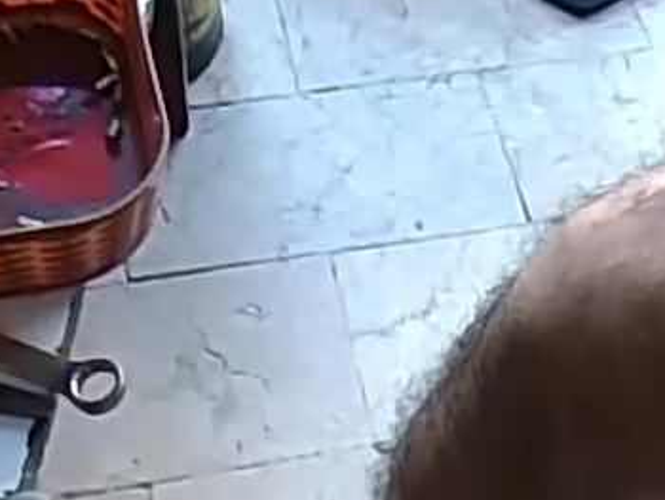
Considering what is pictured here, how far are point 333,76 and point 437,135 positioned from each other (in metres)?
0.103

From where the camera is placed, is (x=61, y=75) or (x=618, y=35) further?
(x=618, y=35)

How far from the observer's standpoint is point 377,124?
965 mm

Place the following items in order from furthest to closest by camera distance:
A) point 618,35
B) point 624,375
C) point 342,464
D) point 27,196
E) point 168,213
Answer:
point 618,35 > point 168,213 > point 342,464 > point 27,196 > point 624,375

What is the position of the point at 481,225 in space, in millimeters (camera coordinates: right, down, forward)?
(112, -19, 919)

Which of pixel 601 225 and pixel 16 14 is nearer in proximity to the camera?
pixel 601 225

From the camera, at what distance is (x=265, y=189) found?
0.925 m

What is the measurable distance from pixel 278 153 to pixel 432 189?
0.123 metres

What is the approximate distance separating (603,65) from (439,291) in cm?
26.9

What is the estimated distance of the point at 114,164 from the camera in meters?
0.629

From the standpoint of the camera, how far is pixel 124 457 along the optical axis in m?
0.800

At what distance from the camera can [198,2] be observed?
2.988 feet

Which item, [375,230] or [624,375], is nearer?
[624,375]

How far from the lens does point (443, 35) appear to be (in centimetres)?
100.4

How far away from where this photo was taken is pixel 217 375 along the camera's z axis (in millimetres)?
842

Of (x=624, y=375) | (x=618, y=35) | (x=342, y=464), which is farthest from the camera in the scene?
(x=618, y=35)

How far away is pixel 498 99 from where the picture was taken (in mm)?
992

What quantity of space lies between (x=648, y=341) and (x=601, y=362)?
15 millimetres

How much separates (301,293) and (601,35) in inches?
14.02

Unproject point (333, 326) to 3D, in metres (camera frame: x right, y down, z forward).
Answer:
(0.001, 0.054, 0.871)

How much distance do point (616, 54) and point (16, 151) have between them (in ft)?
1.858

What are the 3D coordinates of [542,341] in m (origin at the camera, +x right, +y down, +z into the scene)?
(0.058, 0.025, 0.340)

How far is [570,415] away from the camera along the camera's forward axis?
13.22 inches
